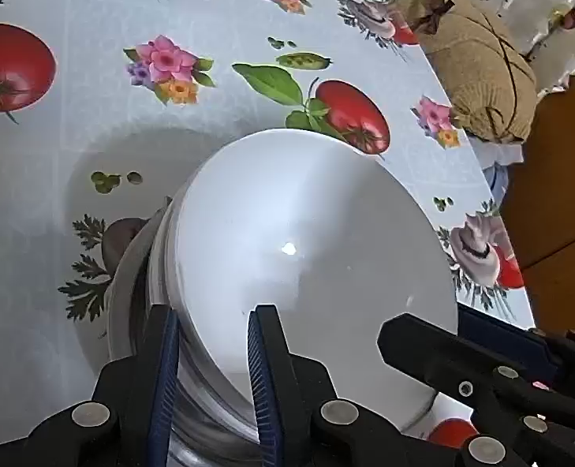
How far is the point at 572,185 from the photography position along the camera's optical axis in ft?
3.036

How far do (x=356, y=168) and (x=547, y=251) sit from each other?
3.200 feet

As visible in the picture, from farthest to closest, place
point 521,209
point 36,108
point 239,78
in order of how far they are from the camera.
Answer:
point 521,209
point 239,78
point 36,108

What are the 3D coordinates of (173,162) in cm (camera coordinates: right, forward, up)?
(-6.0, 25.0, 3.8)

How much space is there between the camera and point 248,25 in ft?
1.114

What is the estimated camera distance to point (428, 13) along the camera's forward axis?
65.9 centimetres

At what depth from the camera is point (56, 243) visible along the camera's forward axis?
0.198 m

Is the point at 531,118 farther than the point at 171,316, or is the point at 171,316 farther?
the point at 531,118

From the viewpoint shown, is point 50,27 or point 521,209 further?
point 521,209

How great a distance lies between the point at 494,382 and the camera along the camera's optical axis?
130 millimetres

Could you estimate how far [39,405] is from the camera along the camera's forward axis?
0.166 metres

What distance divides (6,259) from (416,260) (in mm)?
171

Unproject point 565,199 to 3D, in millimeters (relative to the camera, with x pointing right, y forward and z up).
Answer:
(617, 941, 62)

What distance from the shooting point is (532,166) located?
100.6 cm

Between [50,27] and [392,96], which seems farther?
[392,96]

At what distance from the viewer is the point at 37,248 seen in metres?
0.192

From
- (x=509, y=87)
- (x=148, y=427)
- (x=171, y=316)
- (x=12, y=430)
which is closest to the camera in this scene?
(x=148, y=427)

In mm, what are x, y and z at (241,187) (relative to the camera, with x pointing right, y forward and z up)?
(-16, 171, 16)

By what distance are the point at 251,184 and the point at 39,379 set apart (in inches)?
4.52

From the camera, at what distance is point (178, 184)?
9.68 inches

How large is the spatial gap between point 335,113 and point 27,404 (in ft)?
0.900

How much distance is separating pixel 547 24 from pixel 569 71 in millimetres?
102

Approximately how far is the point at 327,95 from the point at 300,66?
0.097 feet
